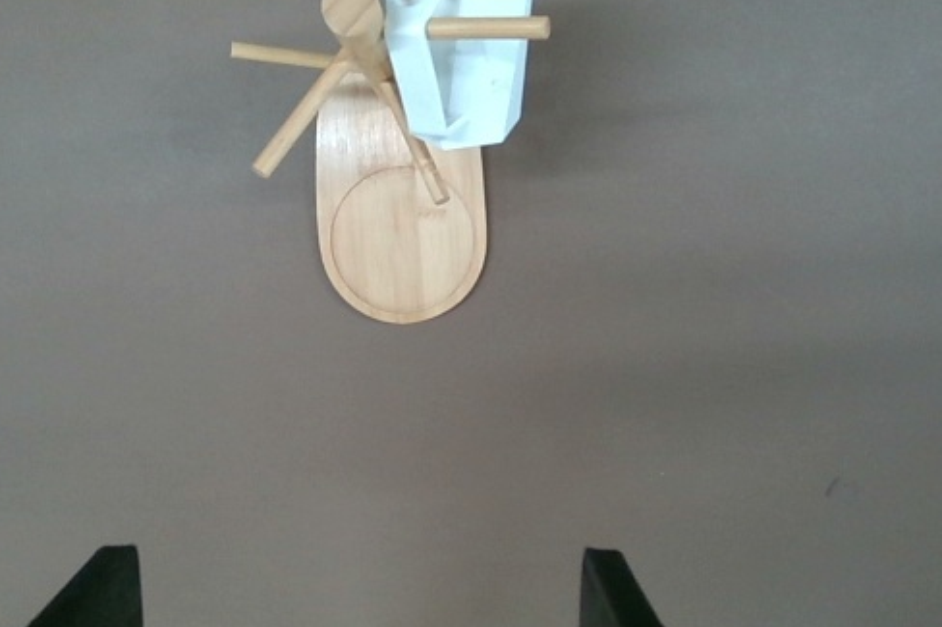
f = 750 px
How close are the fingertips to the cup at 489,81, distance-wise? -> 29.0cm
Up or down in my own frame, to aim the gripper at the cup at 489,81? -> up
